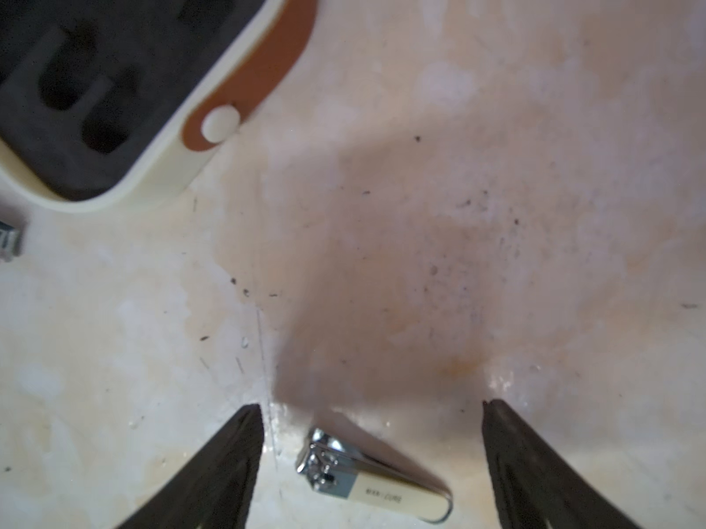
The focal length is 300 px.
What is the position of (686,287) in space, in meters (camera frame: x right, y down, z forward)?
(0.109, 0.007, 0.092)

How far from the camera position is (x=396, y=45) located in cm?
9.2

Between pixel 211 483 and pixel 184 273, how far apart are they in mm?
62

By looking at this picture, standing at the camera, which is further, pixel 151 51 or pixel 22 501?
pixel 22 501

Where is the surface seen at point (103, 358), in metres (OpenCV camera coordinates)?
(-0.092, 0.033, 0.114)

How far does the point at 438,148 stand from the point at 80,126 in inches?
4.14

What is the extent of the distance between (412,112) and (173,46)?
2.77 inches

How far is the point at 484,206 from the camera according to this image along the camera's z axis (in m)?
0.095

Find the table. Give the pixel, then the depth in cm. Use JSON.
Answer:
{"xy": [371, 407], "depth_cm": 10.7}

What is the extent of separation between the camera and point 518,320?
0.098m

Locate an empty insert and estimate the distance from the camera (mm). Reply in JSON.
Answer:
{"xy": [57, 91], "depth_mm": 88}

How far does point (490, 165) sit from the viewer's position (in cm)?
9.4

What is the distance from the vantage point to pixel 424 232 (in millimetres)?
98

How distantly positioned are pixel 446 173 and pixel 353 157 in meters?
0.031

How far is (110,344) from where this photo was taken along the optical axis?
113 mm

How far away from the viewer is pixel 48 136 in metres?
0.087

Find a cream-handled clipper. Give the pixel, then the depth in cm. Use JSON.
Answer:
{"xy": [374, 476], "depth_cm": 10.3}

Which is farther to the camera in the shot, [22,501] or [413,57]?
[22,501]

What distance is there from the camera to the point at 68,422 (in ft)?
0.389
